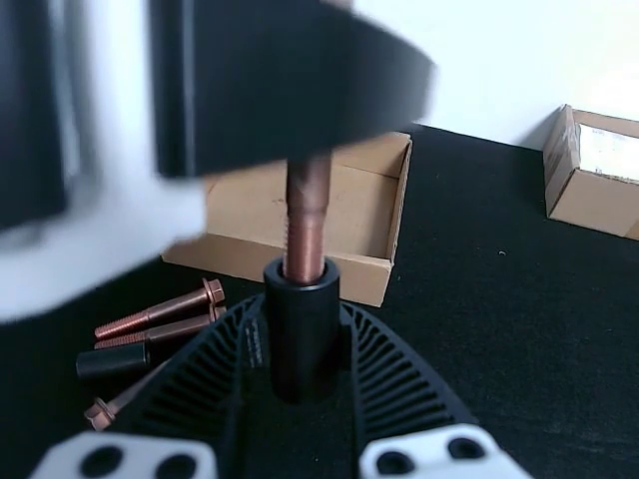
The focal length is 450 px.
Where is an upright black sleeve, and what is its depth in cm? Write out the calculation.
Location: (303, 335)
Opposite edges: (268, 333), (341, 326)
Apparent size = sqrt((341 - 268)**2 + (333 - 326)**2) = 73 px
Actual size ~ 2.0 cm
Distance from the camera = focal length * actual size / apparent size = 450 * 2.0 / 73 = 12.3 cm
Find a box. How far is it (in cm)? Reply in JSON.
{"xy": [344, 215], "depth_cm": 36.0}
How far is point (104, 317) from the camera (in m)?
0.27
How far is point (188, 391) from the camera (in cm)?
9.1
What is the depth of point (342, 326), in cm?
12.3
